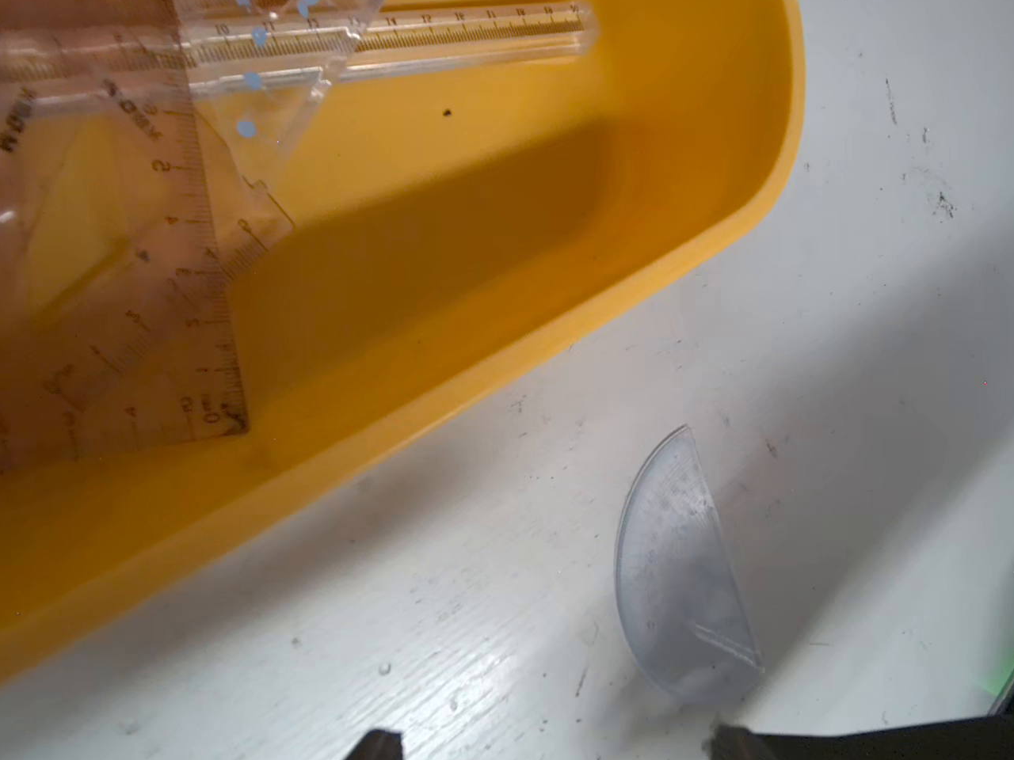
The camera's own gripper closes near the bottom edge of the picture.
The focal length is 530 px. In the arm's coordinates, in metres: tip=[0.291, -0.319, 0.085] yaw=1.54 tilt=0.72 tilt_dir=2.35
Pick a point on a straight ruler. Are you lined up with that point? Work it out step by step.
Straight ruler: at (400, 40)
Where the gripper would land, going straight down: (434, 638)
Offset right in the image ≈ -0.015 m
Offset up in the image ≈ 0.156 m
Image right, in the arm's axes = (cos(yaw), sin(yaw)) = (cos(1.54), sin(1.54)) = (0.031, 1.000)
Image up, in the arm's axes = (-sin(yaw), cos(yaw)) = (-1.000, 0.031)
Move = offset right × image right + offset up × image up = -0.015 × (0.031, 1.000) + 0.156 × (-1.000, 0.031) = (-0.156, -0.010) m
New position = tip + move = (0.291, -0.319) + (-0.156, -0.010) = (0.135, -0.329) m
Length of the move = √((-0.156)² + (-0.010)²) = 0.156 m
Lined up (within 0.02 m)? 0.156 ≥ 0.02, so no
